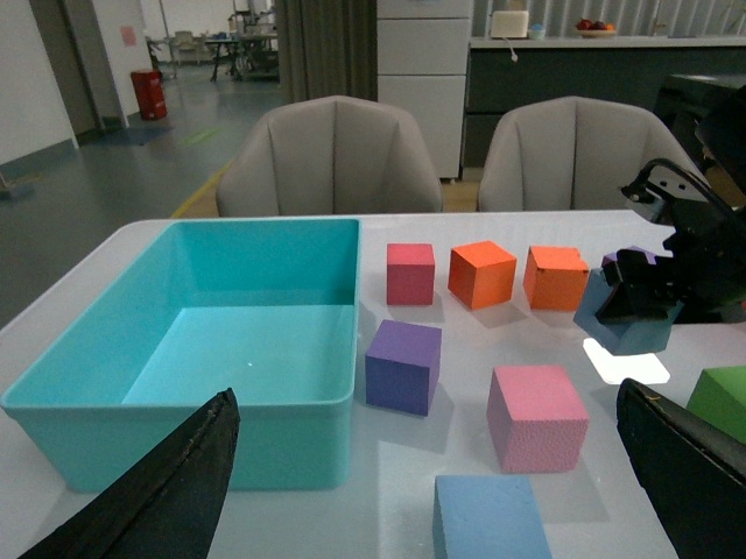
Along the image's horizontal, which way should someone push the blue block at (485, 517) to move it toward the green block at (718, 396), right or left? right
Would the blue block at (485, 517) get closer to the centre if the camera's view shifted right? yes
If a waterline drawn on the image rose steadily from its bottom edge, which of the green block at (718, 396) or the blue block at (485, 517) would it reach last? the green block
